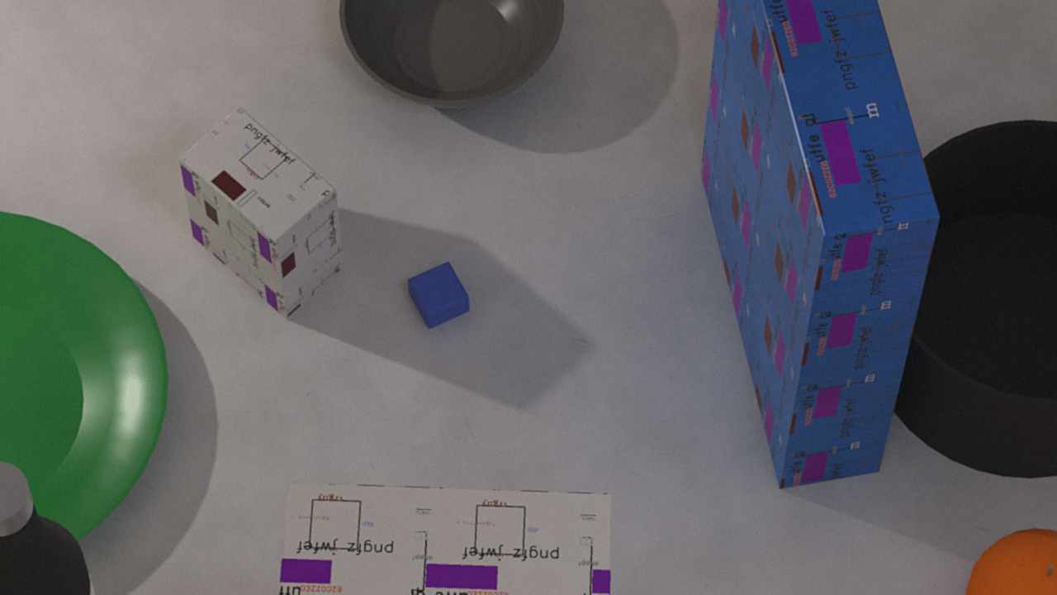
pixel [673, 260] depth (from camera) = 5.9 ft
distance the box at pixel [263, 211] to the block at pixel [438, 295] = 0.4 ft
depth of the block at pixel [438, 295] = 5.8 ft
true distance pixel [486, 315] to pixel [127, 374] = 0.7 ft
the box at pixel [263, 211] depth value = 5.6 ft
